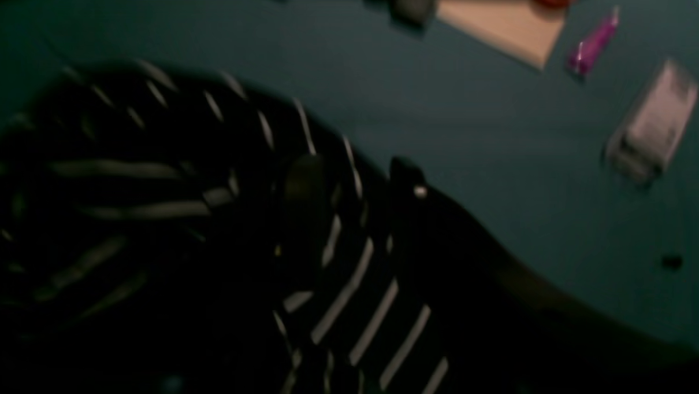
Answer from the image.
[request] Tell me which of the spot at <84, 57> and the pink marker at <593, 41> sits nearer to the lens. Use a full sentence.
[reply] Of the spot at <84, 57> and the pink marker at <593, 41>, the shallower in depth is the spot at <84, 57>.
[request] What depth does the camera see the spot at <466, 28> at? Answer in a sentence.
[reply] The camera's distance to the spot at <466, 28> comes out to 31.3 centimetres.
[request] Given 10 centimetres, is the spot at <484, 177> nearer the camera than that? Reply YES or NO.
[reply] NO
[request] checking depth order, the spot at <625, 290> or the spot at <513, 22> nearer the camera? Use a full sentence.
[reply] Of the spot at <625, 290> and the spot at <513, 22>, the camera is closer to the spot at <625, 290>.
